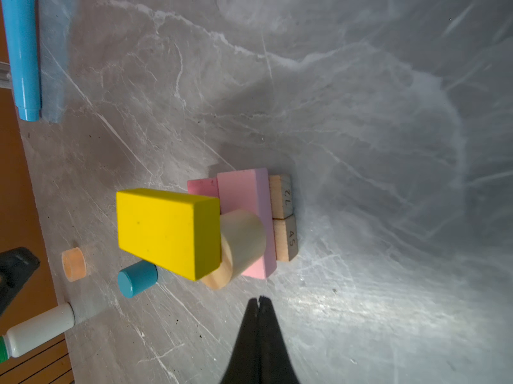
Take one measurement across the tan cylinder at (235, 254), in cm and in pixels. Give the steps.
Actual size ≈ 3.6 cm
Opposite edges: (227, 283), (249, 211)
Apparent size = √((249 - 227)² + (283 - 211)²) = 75 px
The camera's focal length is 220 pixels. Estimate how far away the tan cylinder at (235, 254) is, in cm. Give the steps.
Depth = focal length · actual size / apparent size = 220 · 3.6 / 75 = 10.6 cm
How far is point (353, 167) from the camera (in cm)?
11.9
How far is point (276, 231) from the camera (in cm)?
13.2
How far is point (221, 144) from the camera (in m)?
0.169
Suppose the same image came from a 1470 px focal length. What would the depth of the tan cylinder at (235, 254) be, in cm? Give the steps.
Depth = focal length · actual size / apparent size = 1470 · 3.6 / 75 = 70.6 cm
